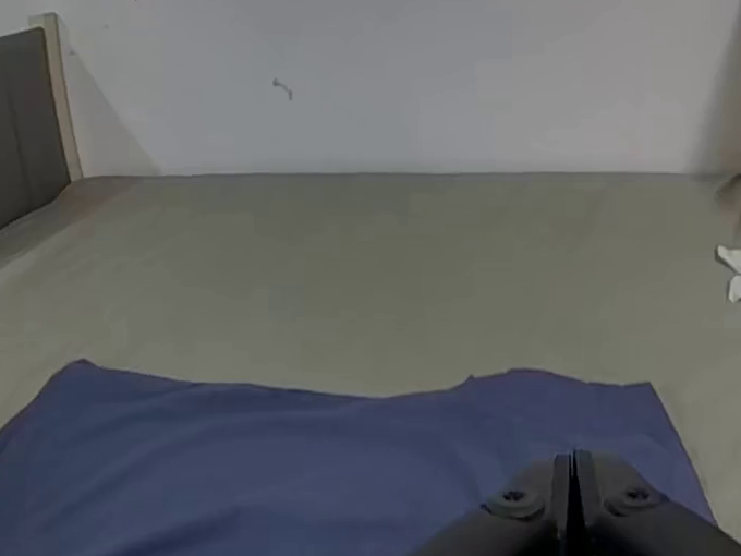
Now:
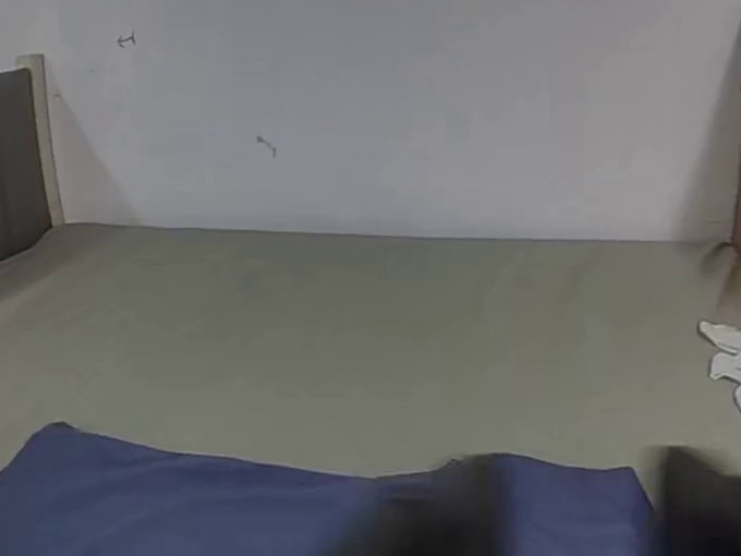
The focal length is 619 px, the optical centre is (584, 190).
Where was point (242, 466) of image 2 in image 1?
[263, 391]
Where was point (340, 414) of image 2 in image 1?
[361, 340]
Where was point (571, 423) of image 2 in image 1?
[590, 343]
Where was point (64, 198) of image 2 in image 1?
[82, 154]
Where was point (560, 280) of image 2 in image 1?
[578, 211]
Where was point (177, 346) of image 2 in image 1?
[198, 283]
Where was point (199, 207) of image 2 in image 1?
[218, 154]
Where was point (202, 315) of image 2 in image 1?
[222, 254]
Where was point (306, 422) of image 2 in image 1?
[327, 348]
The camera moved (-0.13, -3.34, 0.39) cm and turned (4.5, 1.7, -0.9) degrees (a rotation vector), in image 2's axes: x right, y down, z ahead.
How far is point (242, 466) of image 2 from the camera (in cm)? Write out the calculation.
In image 1: (263, 391)
Lens distortion: too large to triangulate
Estimated depth ~ 50.2 cm
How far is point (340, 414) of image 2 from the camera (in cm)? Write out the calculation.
In image 1: (361, 340)
Lens distortion: too large to triangulate
Estimated depth ~ 60.8 cm
